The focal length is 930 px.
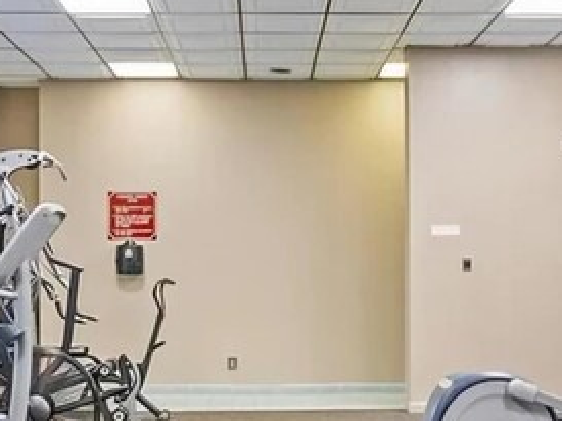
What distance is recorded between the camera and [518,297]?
24.2 feet

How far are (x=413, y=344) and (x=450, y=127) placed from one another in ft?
5.84

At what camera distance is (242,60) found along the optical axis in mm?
7953

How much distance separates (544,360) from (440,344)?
857mm

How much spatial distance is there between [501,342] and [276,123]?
9.63 ft

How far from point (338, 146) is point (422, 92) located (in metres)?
1.34

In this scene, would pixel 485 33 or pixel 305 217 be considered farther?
pixel 305 217

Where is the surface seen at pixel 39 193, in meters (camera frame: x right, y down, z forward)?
(-2.26, -0.15, 8.96)

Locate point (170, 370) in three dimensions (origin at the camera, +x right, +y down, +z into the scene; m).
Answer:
(-1.00, 1.47, 8.47)

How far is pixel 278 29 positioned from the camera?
6.98 metres

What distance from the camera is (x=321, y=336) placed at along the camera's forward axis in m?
8.50

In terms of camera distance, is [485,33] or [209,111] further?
[209,111]

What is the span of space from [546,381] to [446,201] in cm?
166

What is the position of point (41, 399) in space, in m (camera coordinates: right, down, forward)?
(-1.20, 0.95, 4.70)

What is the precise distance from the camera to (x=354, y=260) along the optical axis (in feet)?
28.1

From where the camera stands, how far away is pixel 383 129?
342 inches

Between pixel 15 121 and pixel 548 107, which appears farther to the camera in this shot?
pixel 15 121

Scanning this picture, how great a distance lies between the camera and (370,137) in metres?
8.69

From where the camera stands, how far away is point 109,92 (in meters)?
8.68

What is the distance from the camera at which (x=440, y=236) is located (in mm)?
7445

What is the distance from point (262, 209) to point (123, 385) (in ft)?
9.58
